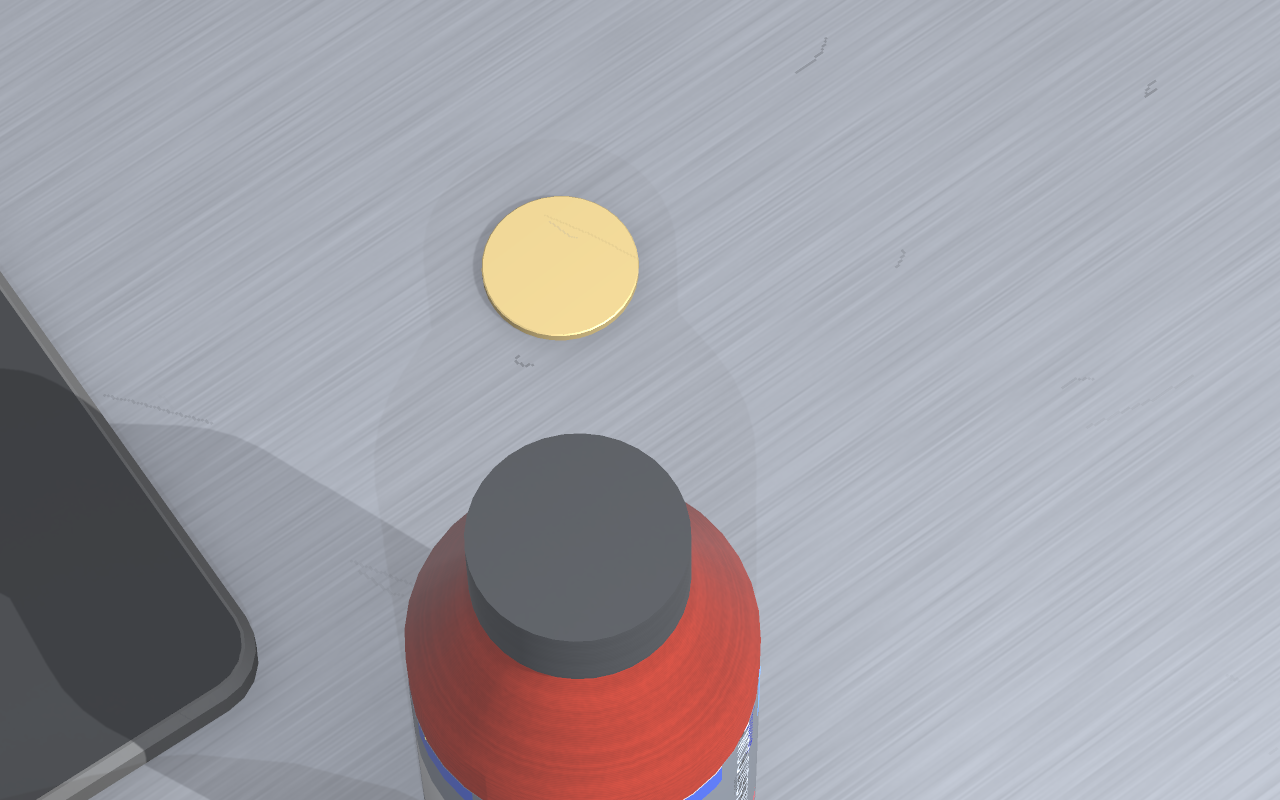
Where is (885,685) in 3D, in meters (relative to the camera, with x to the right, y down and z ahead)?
(0.038, 0.044, 0.737)

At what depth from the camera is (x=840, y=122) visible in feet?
2.556

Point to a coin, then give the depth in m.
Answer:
[560,268], 0.766 m

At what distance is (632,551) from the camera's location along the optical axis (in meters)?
0.627

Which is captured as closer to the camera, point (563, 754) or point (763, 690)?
point (563, 754)

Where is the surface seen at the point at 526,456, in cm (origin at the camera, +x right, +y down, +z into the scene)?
(-1.5, 0.7, 63.3)

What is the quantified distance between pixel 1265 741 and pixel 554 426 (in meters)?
0.122

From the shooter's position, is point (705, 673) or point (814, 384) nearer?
point (705, 673)

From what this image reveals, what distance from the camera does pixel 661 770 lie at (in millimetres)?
648

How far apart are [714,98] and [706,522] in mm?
135

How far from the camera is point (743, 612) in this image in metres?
0.655

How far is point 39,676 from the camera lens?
0.729m

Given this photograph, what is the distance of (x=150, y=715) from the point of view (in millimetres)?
727

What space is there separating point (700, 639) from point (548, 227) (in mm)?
141

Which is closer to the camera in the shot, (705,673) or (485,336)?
(705,673)

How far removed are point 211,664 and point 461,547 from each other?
91 millimetres

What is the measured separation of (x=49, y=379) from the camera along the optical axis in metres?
0.751

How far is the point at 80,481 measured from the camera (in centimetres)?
74.3
